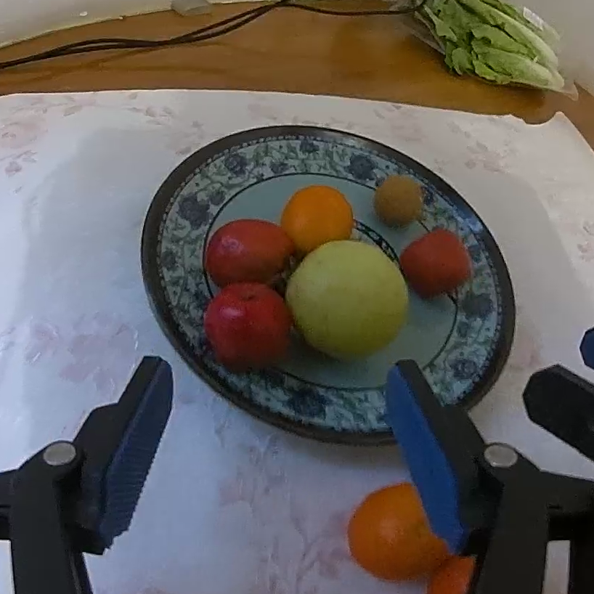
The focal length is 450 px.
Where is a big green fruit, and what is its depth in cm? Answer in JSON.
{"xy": [345, 295], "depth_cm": 15.2}
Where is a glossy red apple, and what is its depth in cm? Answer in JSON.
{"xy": [248, 318], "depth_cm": 14.9}
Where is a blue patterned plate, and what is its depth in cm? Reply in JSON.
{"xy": [248, 173], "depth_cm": 23.1}
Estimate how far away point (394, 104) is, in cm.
33.6
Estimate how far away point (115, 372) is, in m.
0.160
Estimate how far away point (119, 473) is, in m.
0.075
